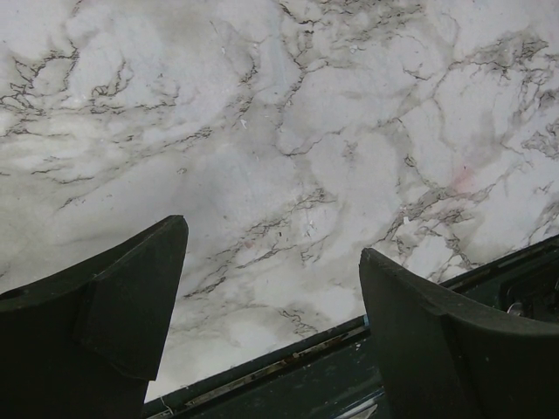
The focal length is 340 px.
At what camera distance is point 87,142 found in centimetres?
19.4

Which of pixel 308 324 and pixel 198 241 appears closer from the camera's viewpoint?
pixel 198 241

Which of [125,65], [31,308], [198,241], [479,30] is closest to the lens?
[31,308]

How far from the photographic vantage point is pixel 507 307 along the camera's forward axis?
1.211 ft

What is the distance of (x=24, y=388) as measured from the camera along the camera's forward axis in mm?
60

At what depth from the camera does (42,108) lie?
0.601ft

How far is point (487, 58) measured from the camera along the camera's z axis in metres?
0.31

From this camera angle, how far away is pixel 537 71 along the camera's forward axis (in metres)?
0.34

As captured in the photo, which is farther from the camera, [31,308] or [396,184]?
[396,184]

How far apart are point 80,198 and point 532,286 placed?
1.458 feet

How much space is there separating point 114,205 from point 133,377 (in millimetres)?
130

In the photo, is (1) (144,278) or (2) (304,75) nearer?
(1) (144,278)

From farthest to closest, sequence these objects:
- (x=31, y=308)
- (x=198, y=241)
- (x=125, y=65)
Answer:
(x=198, y=241), (x=125, y=65), (x=31, y=308)

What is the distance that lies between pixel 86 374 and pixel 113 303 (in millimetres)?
18

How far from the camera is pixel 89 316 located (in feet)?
0.26

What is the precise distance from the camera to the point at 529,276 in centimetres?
37.6

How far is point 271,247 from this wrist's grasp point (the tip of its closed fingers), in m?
0.10

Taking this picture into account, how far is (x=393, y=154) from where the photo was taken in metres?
0.28

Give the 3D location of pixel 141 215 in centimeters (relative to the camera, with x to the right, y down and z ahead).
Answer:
(-8.7, 0.1, 21.2)

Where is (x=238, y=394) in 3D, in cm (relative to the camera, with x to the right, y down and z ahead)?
(-3.4, 14.0, 26.3)

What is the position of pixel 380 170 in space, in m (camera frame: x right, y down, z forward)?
(0.080, -0.035, 0.279)

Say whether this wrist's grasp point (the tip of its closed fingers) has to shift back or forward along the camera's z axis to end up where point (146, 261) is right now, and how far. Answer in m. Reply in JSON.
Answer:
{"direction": "back", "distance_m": 0.034}

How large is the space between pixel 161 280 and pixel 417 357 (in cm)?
8.7

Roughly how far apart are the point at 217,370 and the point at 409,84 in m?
0.27

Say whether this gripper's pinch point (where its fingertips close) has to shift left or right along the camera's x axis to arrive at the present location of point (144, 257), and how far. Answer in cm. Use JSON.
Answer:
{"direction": "left", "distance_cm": 4.0}

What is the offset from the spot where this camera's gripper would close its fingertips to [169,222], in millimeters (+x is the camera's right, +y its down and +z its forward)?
(-45, -15, 7)
